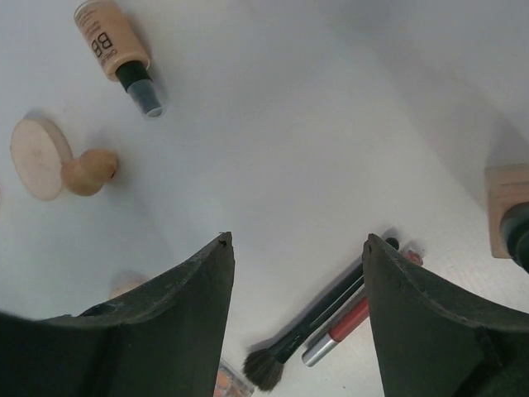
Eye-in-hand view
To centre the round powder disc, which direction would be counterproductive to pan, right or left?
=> right
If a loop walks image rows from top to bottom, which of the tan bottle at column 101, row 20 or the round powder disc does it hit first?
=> the tan bottle
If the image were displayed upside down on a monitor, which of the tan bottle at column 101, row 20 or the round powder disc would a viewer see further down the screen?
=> the tan bottle
